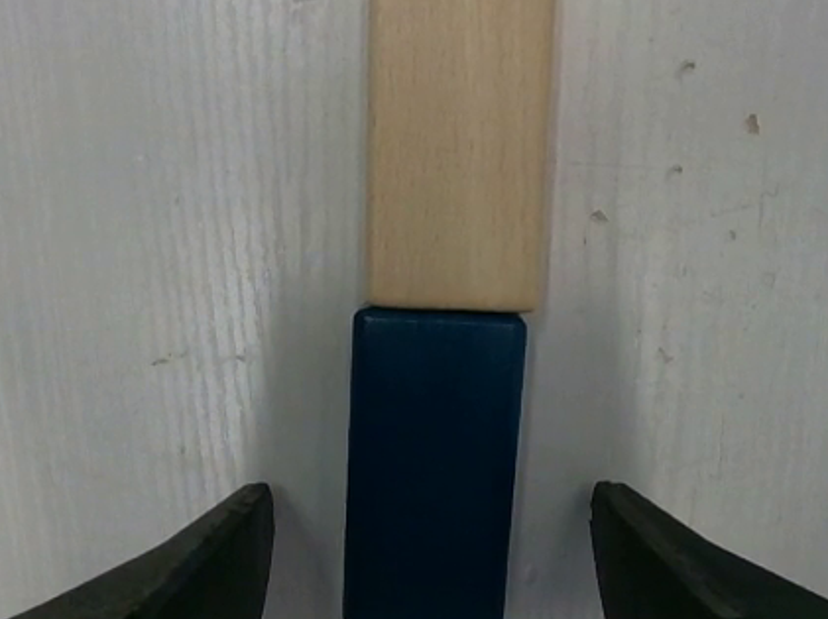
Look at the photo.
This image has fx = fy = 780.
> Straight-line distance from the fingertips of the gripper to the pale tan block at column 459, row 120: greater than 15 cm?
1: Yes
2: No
2
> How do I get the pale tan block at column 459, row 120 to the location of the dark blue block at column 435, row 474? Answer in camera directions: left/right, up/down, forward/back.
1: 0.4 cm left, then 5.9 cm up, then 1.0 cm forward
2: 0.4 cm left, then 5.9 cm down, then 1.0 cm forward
2
